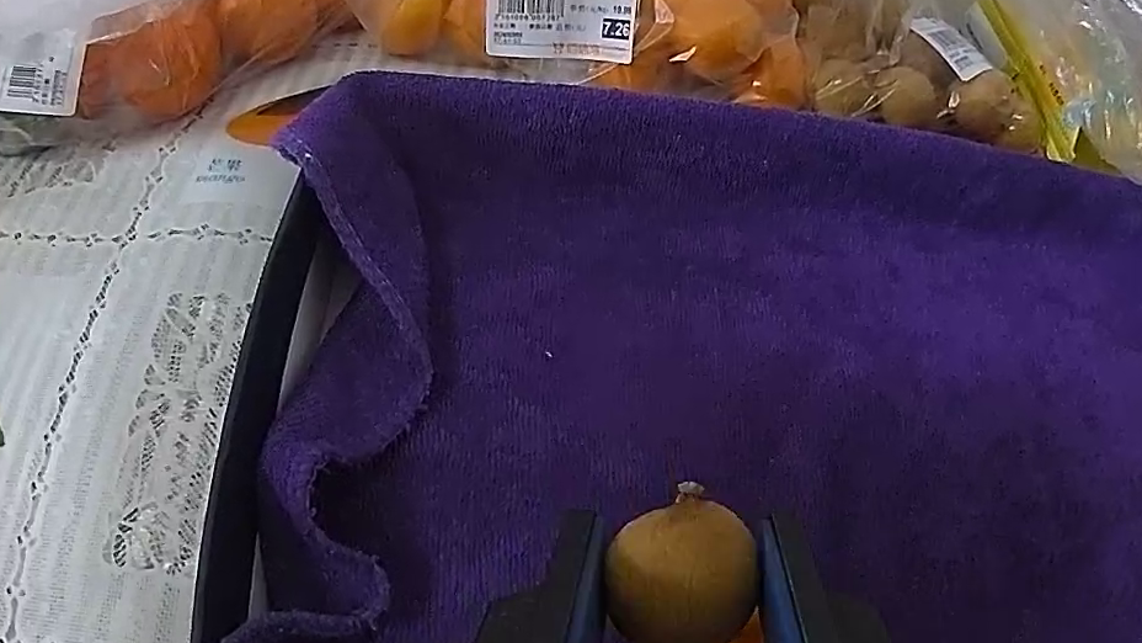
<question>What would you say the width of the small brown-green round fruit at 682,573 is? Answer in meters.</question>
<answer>about 0.025 meters</answer>
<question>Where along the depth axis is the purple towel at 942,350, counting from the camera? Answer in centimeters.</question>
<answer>about 21.4 centimeters</answer>
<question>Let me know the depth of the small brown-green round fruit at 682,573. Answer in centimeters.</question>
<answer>about 10.5 centimeters</answer>
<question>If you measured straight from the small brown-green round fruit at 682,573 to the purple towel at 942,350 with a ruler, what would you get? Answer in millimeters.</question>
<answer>about 138 millimeters</answer>
